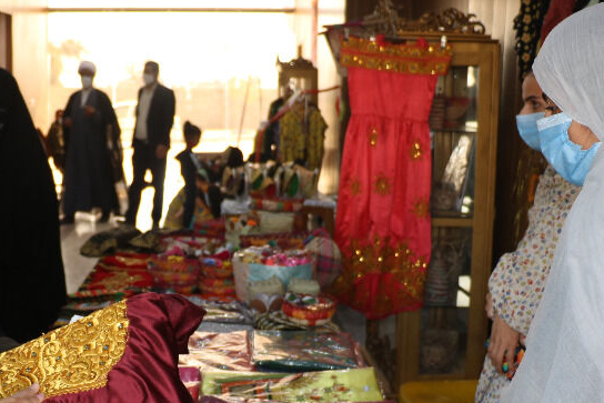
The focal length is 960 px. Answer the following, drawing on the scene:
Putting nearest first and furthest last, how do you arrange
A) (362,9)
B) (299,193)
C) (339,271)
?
1. (339,271)
2. (299,193)
3. (362,9)

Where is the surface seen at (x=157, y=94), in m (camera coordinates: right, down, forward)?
(-1.56, -1.15, 10.40)

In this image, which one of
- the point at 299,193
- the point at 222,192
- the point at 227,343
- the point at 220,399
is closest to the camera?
the point at 220,399

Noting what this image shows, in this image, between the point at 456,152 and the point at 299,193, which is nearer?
the point at 456,152

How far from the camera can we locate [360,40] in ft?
14.0

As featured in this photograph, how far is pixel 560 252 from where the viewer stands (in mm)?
1218

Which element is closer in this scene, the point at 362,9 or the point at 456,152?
the point at 456,152

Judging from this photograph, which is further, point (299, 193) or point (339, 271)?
point (299, 193)

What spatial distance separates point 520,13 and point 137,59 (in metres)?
16.0

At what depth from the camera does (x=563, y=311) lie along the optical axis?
3.90 ft

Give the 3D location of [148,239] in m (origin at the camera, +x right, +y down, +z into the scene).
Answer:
(-0.84, 0.20, 5.22)

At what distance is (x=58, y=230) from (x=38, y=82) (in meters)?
12.9

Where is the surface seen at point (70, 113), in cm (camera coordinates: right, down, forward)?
(-256, -98, 1057)

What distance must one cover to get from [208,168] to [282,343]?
5.25 metres

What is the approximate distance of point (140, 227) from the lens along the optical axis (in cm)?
1030

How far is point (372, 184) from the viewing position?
172 inches

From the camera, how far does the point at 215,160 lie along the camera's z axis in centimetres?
818

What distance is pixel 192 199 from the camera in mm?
7825

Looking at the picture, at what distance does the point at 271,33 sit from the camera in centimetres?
1985

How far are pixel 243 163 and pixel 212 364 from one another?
213 inches

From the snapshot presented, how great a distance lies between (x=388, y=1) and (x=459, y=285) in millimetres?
1327

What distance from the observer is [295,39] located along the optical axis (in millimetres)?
16463

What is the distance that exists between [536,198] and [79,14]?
1728 cm
